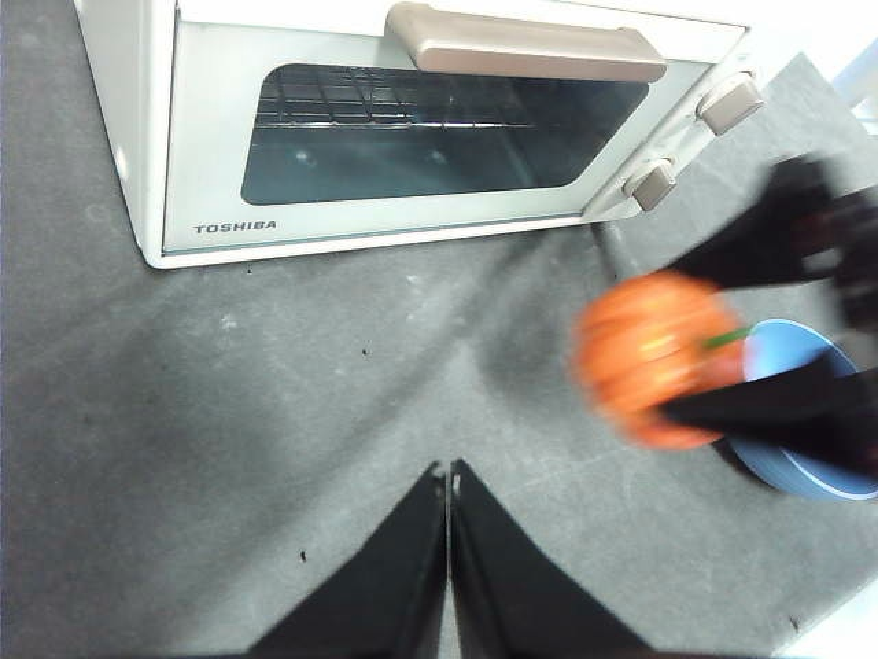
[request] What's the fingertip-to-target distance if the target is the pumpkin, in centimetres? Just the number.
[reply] 17.5
